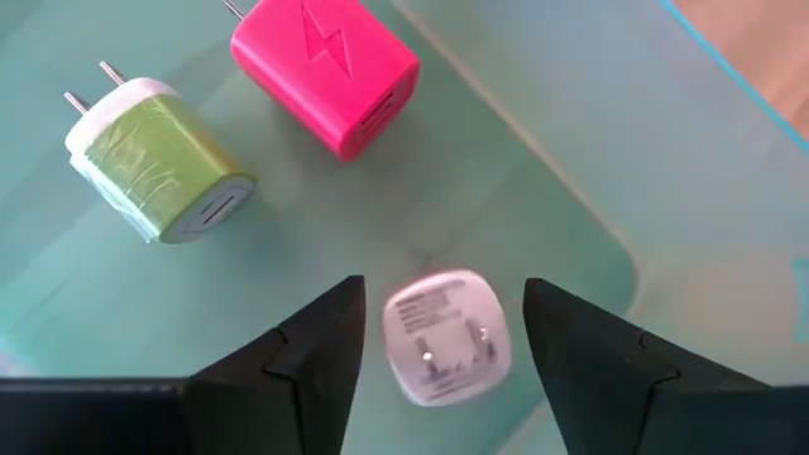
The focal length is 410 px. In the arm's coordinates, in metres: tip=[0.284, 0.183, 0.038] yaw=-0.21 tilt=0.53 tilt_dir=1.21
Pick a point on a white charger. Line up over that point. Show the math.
White charger: at (441, 340)
Where the gripper would land: (444, 302)
Offset right in the picture ~ -0.002 m
Offset up in the picture ~ -0.010 m
Picture right, in the arm's axes = (cos(yaw), sin(yaw)) = (cos(-0.21), sin(-0.21)) = (0.978, -0.208)
Picture up, in the arm's axes = (-sin(yaw), cos(yaw)) = (0.208, 0.978)
Move = offset right * picture right + offset up * picture up = -0.002 * (0.978, -0.208) + (-0.010) * (0.208, 0.978) = (-0.004, -0.009) m
New position = tip + move = (0.284, 0.183) + (-0.004, -0.009) = (0.280, 0.174) m
Length of the move = sqrt((-0.004)**2 + (-0.009)**2) = 0.010 m
Lined up before moving (within 0.02 m)? 0.010 < 0.02, so yes
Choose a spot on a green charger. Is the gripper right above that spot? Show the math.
Green charger: at (158, 157)
Where the gripper would land: (444, 302)
Offset right in the picture ~ -0.077 m
Offset up in the picture ~ 0.038 m
Picture right, in the arm's axes = (cos(yaw), sin(yaw)) = (cos(-0.21), sin(-0.21)) = (0.978, -0.208)
Picture up, in the arm's axes = (-sin(yaw), cos(yaw)) = (0.208, 0.978)
Move = offset right * picture right + offset up * picture up = -0.077 * (0.978, -0.208) + 0.038 * (0.208, 0.978) = (-0.067, 0.053) m
New position = tip + move = (0.284, 0.183) + (-0.067, 0.053) = (0.217, 0.236) m
Length of the move = sqrt((-0.067)**2 + 0.053**2) = 0.085 m
Lined up (within 0.02 m)? 0.085 >= 0.02, so no
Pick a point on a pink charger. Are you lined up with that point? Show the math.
Pink charger: at (331, 68)
Where the gripper would land: (444, 302)
Offset right in the picture ~ -0.031 m
Offset up in the picture ~ 0.061 m
Picture right, in the arm's axes = (cos(yaw), sin(yaw)) = (cos(-0.21), sin(-0.21)) = (0.978, -0.208)
Picture up, in the arm's axes = (-sin(yaw), cos(yaw)) = (0.208, 0.978)
Move = offset right * picture right + offset up * picture up = -0.031 * (0.978, -0.208) + 0.061 * (0.208, 0.978) = (-0.018, 0.066) m
New position = tip + move = (0.284, 0.183) + (-0.018, 0.066) = (0.266, 0.249) m
Length of the move = sqrt((-0.018)**2 + 0.066**2) = 0.068 m
Lined up (within 0.02 m)? 0.068 >= 0.02, so no
